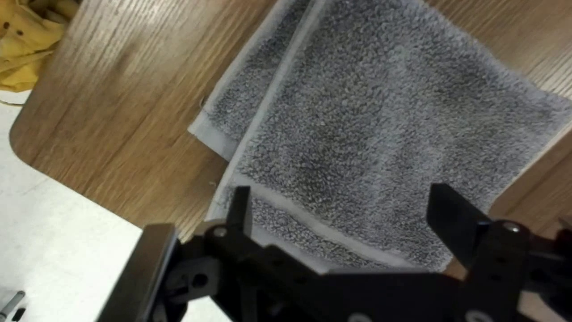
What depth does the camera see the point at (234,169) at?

~0.189 meters

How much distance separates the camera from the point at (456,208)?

~0.137 meters

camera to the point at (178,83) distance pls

~0.186 meters

